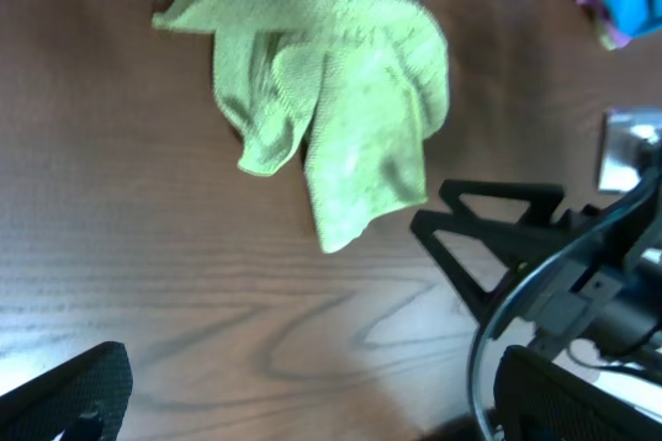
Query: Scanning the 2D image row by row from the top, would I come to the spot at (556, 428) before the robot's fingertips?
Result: nope
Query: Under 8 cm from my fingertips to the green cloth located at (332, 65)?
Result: nope
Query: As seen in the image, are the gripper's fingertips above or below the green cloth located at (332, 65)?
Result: below
